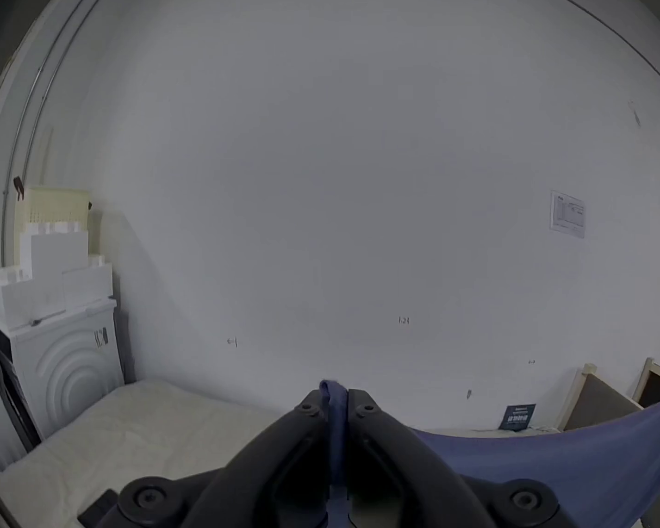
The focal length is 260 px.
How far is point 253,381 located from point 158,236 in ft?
2.462

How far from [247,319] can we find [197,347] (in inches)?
11.74

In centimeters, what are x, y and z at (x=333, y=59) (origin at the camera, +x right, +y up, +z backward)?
(0.8, 81.6, -84.6)

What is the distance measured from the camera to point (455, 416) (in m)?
0.899

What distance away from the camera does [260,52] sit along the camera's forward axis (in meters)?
0.873

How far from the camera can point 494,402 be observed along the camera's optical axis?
2.876 ft

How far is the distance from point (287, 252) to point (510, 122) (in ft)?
3.366

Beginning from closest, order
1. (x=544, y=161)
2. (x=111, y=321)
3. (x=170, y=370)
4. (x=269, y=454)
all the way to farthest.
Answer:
1. (x=269, y=454)
2. (x=544, y=161)
3. (x=111, y=321)
4. (x=170, y=370)

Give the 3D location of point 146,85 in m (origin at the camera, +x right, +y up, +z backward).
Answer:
(-0.962, 0.945, -0.949)

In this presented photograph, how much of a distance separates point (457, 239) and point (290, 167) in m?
0.650

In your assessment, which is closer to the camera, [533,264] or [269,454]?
[269,454]

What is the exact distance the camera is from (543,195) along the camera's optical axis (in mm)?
796

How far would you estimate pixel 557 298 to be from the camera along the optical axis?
0.817 metres

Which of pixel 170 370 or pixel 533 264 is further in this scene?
pixel 170 370

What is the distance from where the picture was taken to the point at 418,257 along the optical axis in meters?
0.879

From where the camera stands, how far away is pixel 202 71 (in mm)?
909

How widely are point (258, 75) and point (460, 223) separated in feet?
3.257

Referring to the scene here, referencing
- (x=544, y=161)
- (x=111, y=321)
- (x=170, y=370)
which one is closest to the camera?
(x=544, y=161)

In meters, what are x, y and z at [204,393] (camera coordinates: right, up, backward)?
(-0.584, -0.588, -1.026)

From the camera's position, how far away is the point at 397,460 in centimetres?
5.7

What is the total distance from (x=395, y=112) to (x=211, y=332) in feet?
3.684

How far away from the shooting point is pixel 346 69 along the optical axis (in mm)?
845
